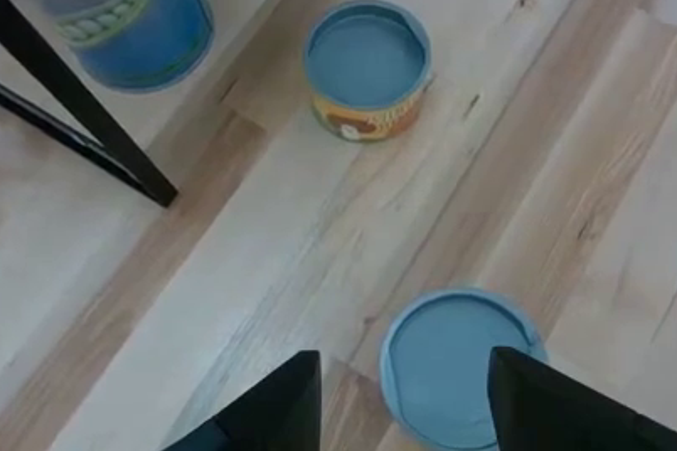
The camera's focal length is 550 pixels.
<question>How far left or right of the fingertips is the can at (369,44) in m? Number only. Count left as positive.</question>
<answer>0.003</answer>
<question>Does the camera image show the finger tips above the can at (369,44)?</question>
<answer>no</answer>
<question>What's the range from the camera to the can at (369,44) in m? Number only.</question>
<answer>0.281</answer>
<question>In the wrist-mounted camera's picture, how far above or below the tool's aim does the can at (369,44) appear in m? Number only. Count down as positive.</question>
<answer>-0.073</answer>
